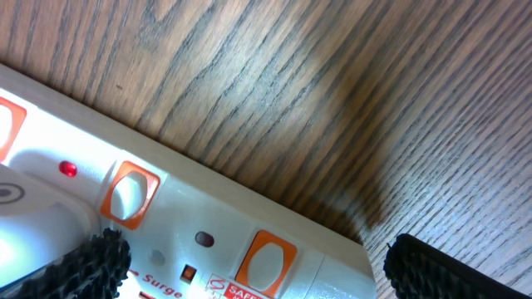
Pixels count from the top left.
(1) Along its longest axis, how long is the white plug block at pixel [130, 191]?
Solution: about 1.7 centimetres
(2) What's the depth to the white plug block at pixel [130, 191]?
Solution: about 9.3 centimetres
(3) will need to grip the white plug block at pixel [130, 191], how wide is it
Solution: about 1.1 centimetres
